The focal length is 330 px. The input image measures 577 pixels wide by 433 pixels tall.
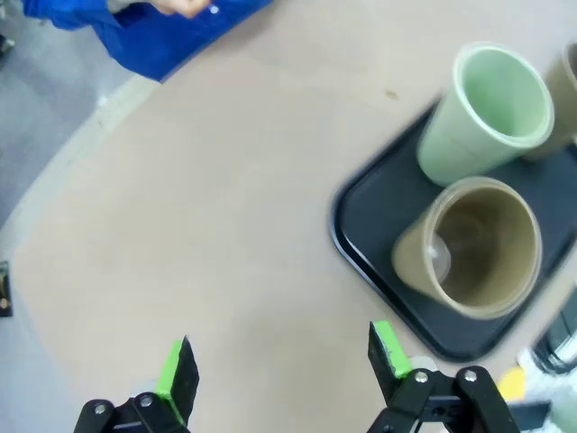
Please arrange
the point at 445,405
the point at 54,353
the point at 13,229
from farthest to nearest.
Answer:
the point at 13,229
the point at 54,353
the point at 445,405

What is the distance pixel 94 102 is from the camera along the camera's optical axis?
4.723 feet

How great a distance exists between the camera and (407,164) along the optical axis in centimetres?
34.1

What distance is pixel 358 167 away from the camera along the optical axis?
35.4 centimetres

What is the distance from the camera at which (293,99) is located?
37.6 centimetres

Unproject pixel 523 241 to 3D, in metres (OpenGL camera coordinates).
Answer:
(0.165, -0.014, -0.187)

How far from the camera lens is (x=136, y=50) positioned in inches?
18.75

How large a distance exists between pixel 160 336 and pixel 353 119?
34.2 centimetres

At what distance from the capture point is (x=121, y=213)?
380 mm

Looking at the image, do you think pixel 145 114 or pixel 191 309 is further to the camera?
pixel 145 114

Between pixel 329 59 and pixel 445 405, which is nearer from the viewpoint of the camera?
pixel 445 405

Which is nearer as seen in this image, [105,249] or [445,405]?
[445,405]

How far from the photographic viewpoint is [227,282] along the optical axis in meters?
0.351

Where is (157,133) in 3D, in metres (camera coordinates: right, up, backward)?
(-0.171, 0.115, -0.392)

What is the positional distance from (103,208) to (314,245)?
10.98 inches

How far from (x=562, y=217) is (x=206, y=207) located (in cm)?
44.1

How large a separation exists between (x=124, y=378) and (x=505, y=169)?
1.761ft

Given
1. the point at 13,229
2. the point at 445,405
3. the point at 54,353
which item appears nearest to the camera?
the point at 445,405

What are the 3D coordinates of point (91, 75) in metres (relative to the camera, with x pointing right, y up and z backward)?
(-1.117, 0.828, -1.487)

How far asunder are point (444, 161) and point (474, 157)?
0.184ft

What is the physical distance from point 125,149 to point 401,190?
1.155 feet

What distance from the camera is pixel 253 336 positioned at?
0.339 meters

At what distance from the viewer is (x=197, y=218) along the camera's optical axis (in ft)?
1.201
